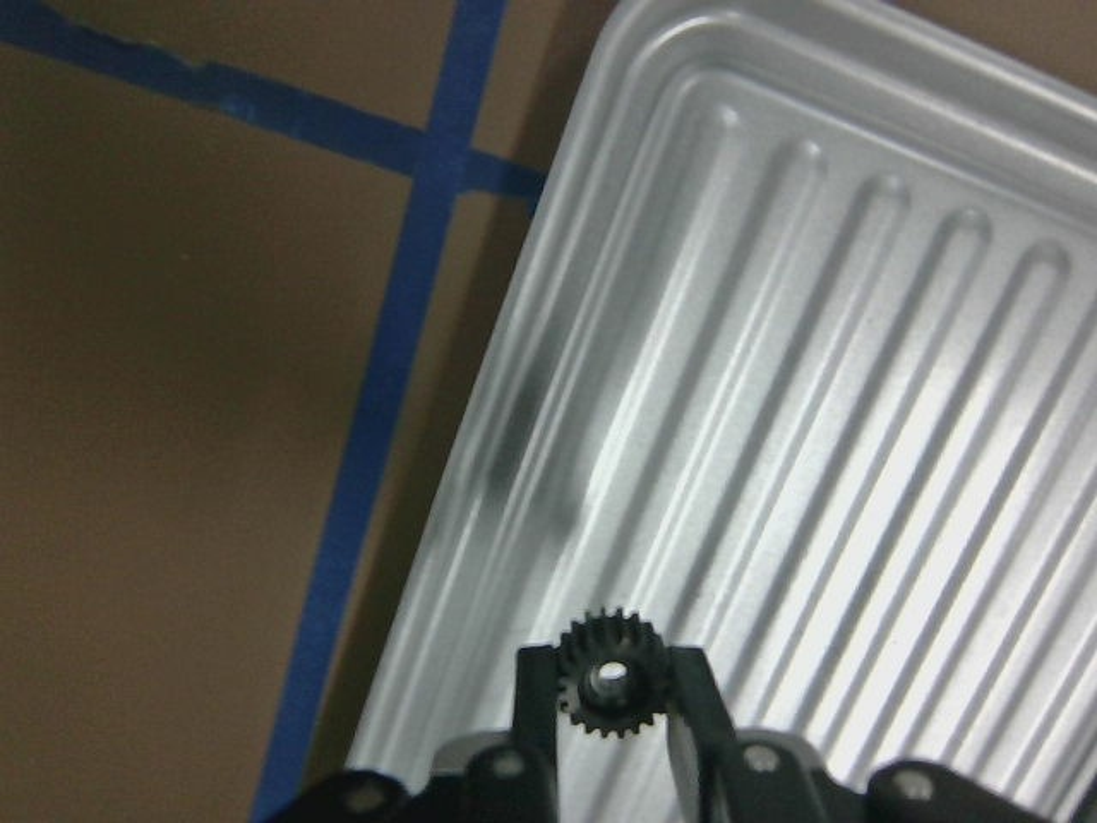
- Would you mind estimating how wide the small black toothed bearing gear is? Answer in a sentence.
- A gripper closing on the small black toothed bearing gear needs an opening of about 1.9 cm.
- Which object has the greater depth, the ribbed silver tray or the small black toothed bearing gear? Answer in a sentence.
- In this photo, of the ribbed silver tray and the small black toothed bearing gear, the more distant one is the ribbed silver tray.
